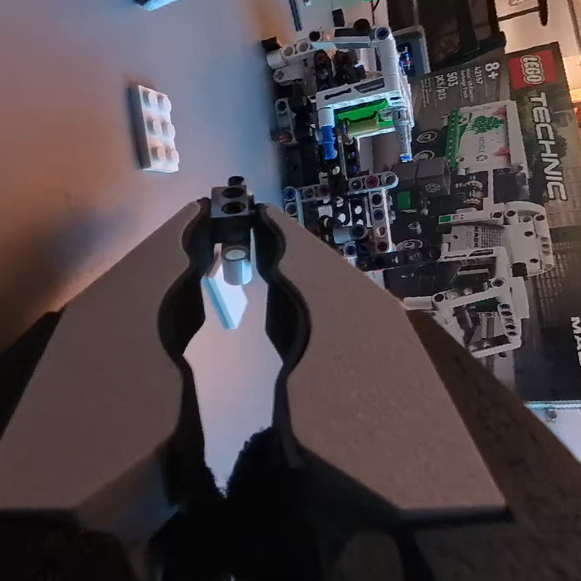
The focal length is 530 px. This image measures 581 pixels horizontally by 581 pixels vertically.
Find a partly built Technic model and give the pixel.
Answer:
[347,139]

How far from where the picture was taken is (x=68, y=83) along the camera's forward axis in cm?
12.2

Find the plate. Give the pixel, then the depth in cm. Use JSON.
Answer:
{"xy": [154, 129], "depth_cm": 14.8}

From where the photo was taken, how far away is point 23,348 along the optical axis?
8.4cm

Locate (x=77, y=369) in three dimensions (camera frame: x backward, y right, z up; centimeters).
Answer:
(-8.1, -3.4, -1.2)

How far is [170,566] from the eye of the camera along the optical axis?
10.5cm

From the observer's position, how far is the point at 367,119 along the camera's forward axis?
0.913ft

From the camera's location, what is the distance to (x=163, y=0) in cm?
15.6

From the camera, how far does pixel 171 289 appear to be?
0.322 feet

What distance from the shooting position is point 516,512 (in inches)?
2.67

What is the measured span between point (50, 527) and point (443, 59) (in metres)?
1.799

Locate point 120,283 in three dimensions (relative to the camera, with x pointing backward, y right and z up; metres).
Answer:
(-0.099, -0.033, 0.002)

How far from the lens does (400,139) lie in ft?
0.880
